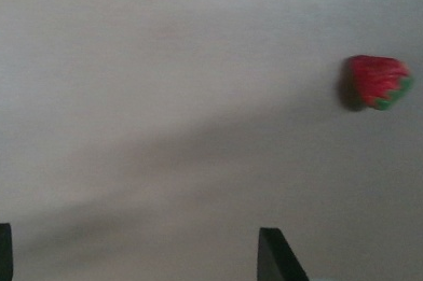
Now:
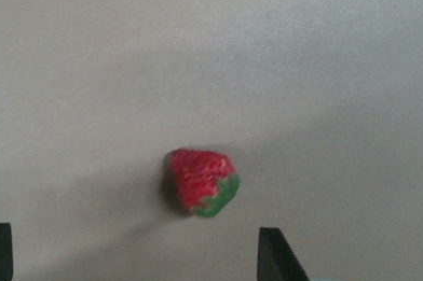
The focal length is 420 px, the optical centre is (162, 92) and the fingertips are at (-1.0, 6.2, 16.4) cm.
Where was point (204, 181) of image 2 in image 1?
[387, 78]
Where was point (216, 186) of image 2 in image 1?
[397, 83]
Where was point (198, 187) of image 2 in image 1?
[382, 83]
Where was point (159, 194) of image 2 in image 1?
[338, 90]
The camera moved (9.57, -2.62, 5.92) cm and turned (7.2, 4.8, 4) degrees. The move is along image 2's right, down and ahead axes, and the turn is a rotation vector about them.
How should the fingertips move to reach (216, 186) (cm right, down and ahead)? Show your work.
Same point in image 1: (397, 83)
Lens distortion: small
With the camera's turn undone = (397, 83) rotated by (-7.2, -4.8, -4) degrees = (354, 121)
Disparity in x = 354 - 216 = 138 px
Pixels from centre = 354 - 162 = 192 px
Depth = (focal length * move right - pixels from centre * move ahead) / disparity = (420 * 9.57 - 192 * 5.92) / 138 = (4019.4 - 1136.64) / 138 = 2882.76 / 138 = 20.9 cm
Right of the camera = (x - centre x) * depth / focal length = (216 - 162) * 20.9 / 420 = 2.7 cm
Down from the camera = (y - centre y) * depth / focal length = (186 - 92) * 20.9 / 420 = 4.7 cm
From the fingertips = (right, down, depth) - fingertips = (2.7, 4.7, 20.9) - (-1.0, 6.2, 16.4) = (3.7, -1.5, 4.5) cm
Between the fingers? no
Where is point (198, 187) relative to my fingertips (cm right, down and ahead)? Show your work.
Same point in image 1: (382, 83)
Lens distortion: small
With the camera's turn undone = (382, 83) rotated by (-7.2, -4.8, -4) degrees = (340, 122)
Disparity in x = 340 - 198 = 142 px
Pixels from centre = 340 - 162 = 178 px
Depth = (focal length * move right - pixels from centre * move ahead) / disparity = (420 * 9.57 - 178 * 5.92) / 142 = (4019.4 - 1053.76) / 142 = 2965.64 / 142 = 20.9 cm
Right of the camera = (x - centre x) * depth / focal length = (198 - 162) * 20.9 / 420 = 1.8 cm
Down from the camera = (y - centre y) * depth / focal length = (187 - 92) * 20.9 / 420 = 4.7 cm
From the fingertips = (right, down, depth) - fingertips = (1.8, 4.7, 20.9) - (-1.0, 6.2, 16.4) = (2.8, -1.5, 4.5) cm
Between the fingers? no
